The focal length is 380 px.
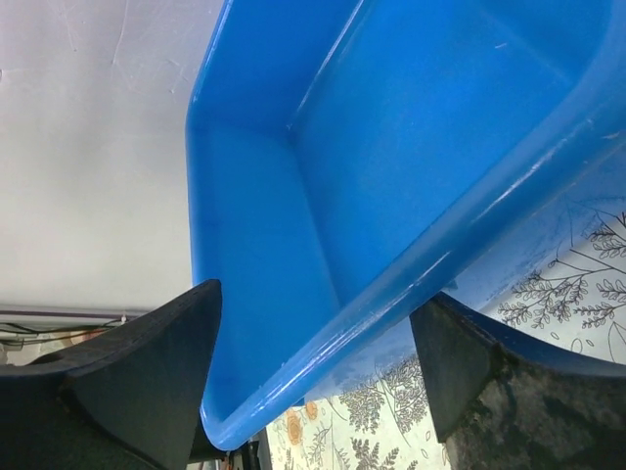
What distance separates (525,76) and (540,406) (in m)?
0.228

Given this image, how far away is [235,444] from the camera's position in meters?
0.217

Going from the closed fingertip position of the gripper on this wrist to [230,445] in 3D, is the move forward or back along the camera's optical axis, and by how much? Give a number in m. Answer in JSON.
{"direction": "forward", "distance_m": 0.069}

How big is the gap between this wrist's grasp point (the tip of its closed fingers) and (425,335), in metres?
0.046

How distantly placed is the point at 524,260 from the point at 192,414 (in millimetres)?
150

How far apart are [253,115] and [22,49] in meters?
0.238

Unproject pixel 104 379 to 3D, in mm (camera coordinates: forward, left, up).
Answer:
(68, 38, -25)

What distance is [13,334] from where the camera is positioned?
69.2 cm

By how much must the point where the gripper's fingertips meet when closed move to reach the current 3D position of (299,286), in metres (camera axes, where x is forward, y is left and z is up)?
(0.203, 0.015, -0.024)

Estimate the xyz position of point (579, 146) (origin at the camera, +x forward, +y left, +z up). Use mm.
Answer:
(83, -58, 20)

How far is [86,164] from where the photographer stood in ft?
1.638

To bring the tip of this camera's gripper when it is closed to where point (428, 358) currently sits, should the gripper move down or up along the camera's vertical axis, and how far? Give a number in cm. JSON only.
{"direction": "down", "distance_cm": 1.9}

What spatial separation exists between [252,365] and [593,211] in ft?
0.760

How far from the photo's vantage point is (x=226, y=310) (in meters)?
0.305

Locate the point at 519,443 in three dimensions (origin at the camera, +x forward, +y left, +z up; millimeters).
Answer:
(68, -37, -37)

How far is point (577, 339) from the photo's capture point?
0.188 m

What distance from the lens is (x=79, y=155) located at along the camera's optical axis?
1.597 feet

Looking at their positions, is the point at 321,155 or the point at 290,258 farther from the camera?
the point at 321,155

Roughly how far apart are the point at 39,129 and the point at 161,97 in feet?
0.488

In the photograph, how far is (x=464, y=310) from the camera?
106 millimetres

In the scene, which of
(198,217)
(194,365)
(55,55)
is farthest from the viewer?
(55,55)

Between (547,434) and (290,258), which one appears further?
(290,258)

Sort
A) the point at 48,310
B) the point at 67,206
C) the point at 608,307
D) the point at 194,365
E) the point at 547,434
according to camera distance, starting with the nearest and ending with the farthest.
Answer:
1. the point at 547,434
2. the point at 194,365
3. the point at 608,307
4. the point at 67,206
5. the point at 48,310

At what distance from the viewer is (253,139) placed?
470 mm

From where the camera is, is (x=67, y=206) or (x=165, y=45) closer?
(x=165, y=45)

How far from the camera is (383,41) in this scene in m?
0.354

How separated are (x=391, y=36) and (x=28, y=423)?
14.78 inches
